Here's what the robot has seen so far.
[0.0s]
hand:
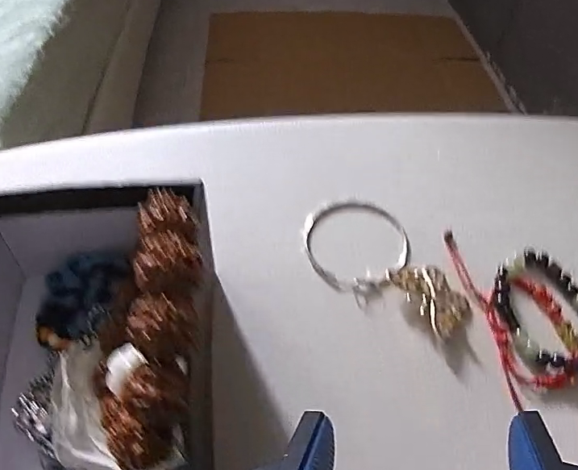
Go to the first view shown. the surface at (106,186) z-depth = 18cm
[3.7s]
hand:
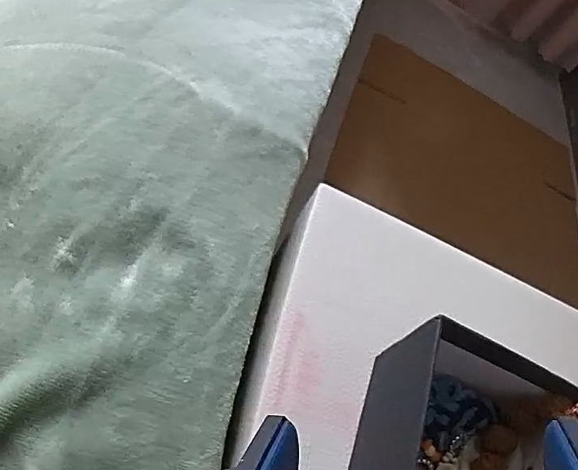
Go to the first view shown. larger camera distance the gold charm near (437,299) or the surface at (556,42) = the surface at (556,42)
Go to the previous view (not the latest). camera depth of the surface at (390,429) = 18cm
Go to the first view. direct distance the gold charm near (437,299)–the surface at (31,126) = 34cm
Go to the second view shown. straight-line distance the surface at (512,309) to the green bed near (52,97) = 31cm
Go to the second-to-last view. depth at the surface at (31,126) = 37cm
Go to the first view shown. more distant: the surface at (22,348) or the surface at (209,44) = the surface at (209,44)
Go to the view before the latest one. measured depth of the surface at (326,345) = 20cm
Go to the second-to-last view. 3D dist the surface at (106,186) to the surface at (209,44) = 104cm
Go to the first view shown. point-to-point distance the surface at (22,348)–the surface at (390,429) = 16cm
